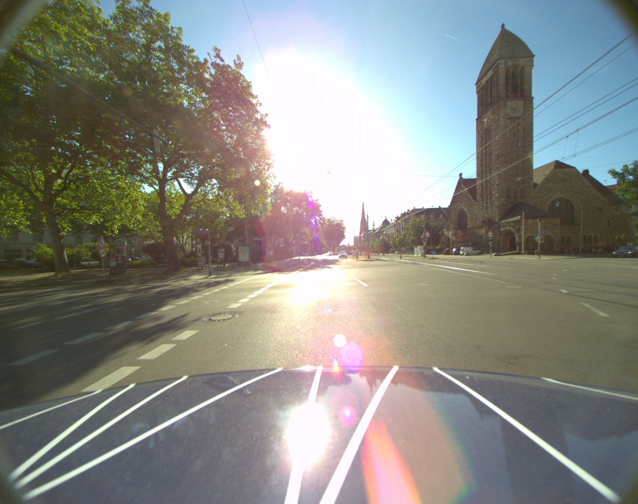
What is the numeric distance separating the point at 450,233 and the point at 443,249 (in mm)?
5279

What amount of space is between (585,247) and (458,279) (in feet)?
204

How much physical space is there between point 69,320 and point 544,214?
204ft

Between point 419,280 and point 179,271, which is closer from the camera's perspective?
point 419,280

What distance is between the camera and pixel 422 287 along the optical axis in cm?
947

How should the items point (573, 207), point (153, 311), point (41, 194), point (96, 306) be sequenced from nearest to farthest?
point (153, 311)
point (96, 306)
point (41, 194)
point (573, 207)

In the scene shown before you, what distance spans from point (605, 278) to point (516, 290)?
7.30 m

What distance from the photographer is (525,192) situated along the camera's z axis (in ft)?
155

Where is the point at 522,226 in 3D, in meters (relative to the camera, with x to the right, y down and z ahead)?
(38.21, -5.35, 42.23)

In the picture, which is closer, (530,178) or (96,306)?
(96,306)

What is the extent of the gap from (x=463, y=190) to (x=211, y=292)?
2730 inches

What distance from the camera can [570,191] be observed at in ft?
158

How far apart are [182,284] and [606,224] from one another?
8008 centimetres

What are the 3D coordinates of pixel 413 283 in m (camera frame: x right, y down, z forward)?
(4.40, 1.38, 10.58)

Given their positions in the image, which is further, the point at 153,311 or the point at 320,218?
the point at 320,218

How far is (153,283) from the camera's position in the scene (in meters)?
13.8

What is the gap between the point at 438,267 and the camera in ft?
60.4

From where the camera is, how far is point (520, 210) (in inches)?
1737

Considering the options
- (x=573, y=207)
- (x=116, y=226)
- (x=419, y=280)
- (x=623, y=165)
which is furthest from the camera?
(x=623, y=165)

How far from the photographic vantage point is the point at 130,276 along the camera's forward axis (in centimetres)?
1784

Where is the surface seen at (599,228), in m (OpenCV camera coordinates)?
(59.84, -5.70, 48.07)

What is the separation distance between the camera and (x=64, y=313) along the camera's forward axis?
6635 mm

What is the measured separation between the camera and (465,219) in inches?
2392
